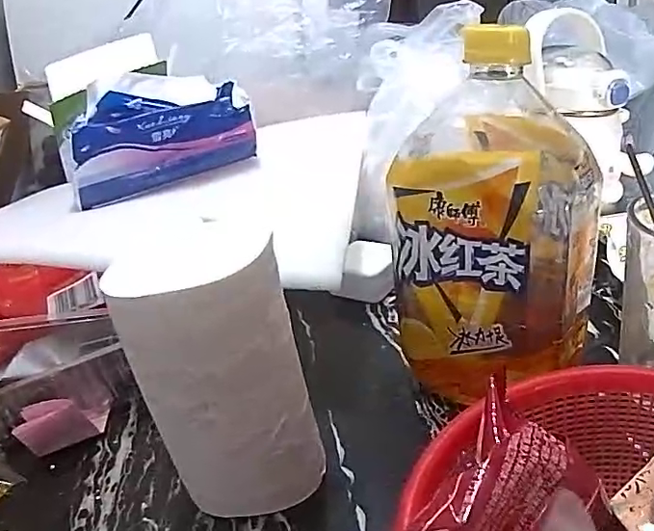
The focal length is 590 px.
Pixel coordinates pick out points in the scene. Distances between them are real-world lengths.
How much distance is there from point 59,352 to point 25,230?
0.294ft

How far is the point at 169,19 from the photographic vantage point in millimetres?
840

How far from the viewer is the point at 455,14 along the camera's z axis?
417mm

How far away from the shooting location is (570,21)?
0.42m

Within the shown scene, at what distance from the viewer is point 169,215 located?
398mm

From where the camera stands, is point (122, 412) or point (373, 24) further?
point (373, 24)

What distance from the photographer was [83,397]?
1.181ft

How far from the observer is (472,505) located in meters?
0.16

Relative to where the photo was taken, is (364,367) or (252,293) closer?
(252,293)

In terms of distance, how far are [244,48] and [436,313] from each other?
0.39 metres

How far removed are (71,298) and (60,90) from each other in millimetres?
296

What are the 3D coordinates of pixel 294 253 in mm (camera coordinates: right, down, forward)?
(-19, -7, 345)

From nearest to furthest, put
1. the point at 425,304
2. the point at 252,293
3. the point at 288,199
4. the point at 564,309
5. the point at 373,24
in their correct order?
1. the point at 252,293
2. the point at 564,309
3. the point at 425,304
4. the point at 288,199
5. the point at 373,24

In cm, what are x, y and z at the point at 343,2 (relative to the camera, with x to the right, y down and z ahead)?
(0.0, -26.3, 55.2)

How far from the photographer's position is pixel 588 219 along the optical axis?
25.8cm

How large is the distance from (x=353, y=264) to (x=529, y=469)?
276 millimetres

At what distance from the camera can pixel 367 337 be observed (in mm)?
393

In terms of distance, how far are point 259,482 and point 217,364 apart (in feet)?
0.23

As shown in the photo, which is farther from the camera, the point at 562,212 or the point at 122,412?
the point at 122,412

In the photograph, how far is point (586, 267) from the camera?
0.27 meters

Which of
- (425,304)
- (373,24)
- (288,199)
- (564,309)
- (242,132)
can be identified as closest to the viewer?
(564,309)

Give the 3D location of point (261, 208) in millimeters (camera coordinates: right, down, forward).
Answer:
(-45, -39, 397)

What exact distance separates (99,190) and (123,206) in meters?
0.03
